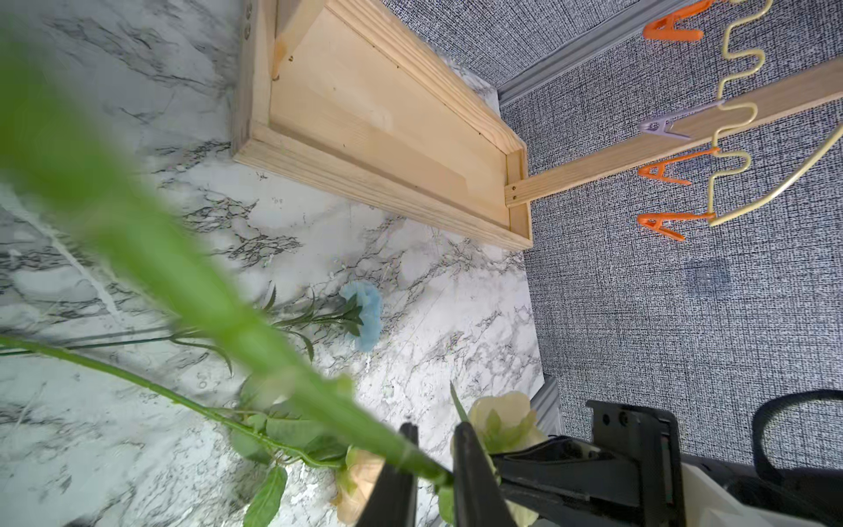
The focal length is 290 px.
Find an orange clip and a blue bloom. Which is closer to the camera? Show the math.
Orange clip: at (660, 176), depth ≈ 58.6 cm
Blue bloom: at (367, 293), depth ≈ 31.3 cm
Comparison: 31.3 < 58.6
Closer: blue bloom
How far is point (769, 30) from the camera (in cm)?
49.4
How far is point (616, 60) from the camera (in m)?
0.62
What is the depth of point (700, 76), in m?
0.54
